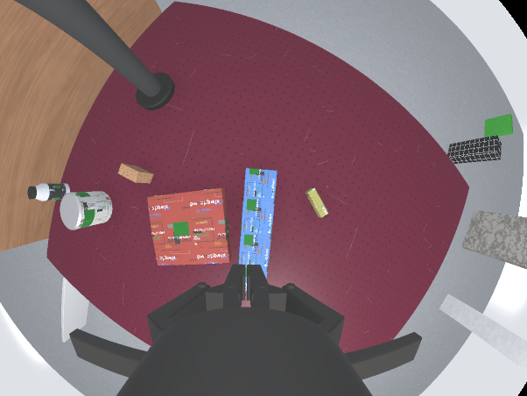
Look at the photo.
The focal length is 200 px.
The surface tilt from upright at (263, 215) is 90 deg.
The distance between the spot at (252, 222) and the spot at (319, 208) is 5.3 in.
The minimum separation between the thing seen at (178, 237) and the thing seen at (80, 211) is 4.6 in.
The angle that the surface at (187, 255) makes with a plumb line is 90 deg.
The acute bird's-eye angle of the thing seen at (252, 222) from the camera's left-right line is 85 deg.
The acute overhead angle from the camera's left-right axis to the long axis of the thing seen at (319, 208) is 59 deg.
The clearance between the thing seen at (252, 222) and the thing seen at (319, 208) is 2.6 in.
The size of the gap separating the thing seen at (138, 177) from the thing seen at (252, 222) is 7.6 in.
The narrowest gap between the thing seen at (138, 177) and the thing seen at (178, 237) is 1.2 in.
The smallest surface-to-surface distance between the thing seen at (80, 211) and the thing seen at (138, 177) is 3.2 in.
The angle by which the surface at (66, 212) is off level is 0 deg.
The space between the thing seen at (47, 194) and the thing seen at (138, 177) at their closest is 9.0 in.
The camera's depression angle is 86 deg.
